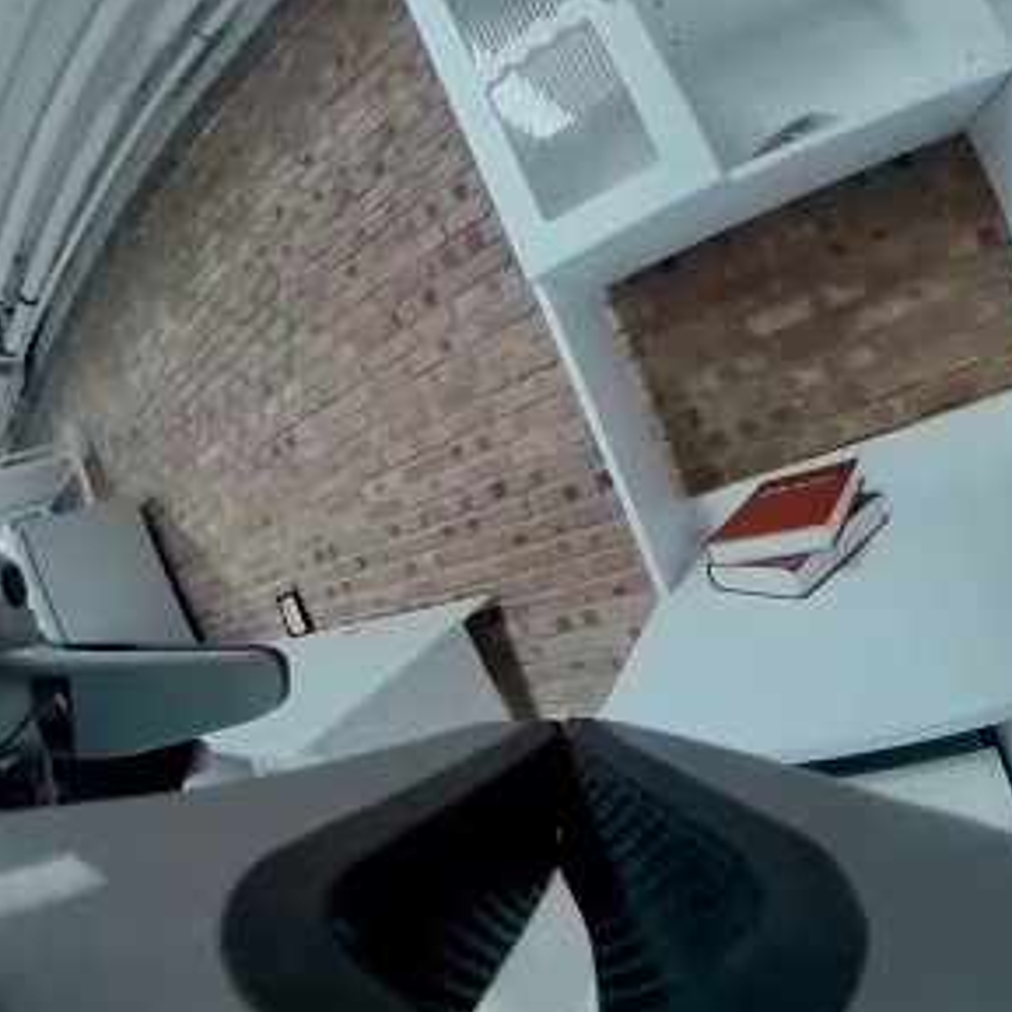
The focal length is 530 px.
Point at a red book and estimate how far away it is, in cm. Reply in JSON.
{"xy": [793, 516], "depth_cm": 64.0}
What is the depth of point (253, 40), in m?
1.214
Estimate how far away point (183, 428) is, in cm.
168.9
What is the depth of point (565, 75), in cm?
64.6
